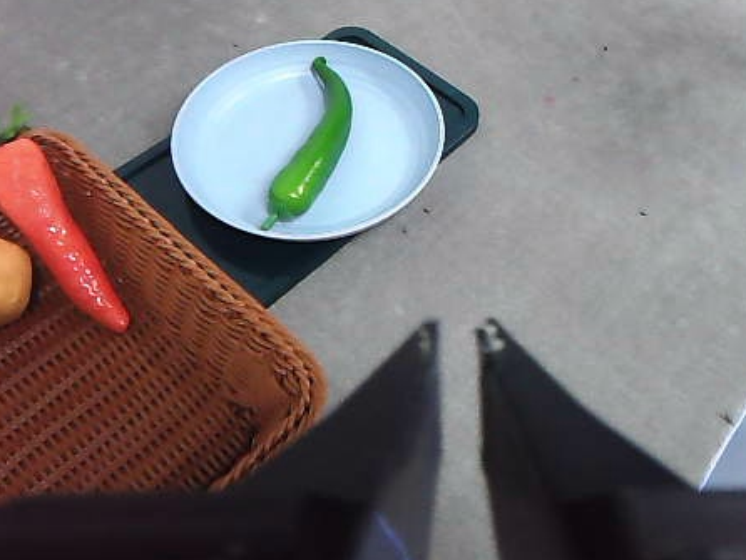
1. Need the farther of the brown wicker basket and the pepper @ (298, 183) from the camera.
The pepper lies farther out.
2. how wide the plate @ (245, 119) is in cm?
It measures about 19.8 cm.
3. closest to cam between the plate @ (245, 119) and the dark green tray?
The closer one is the dark green tray.
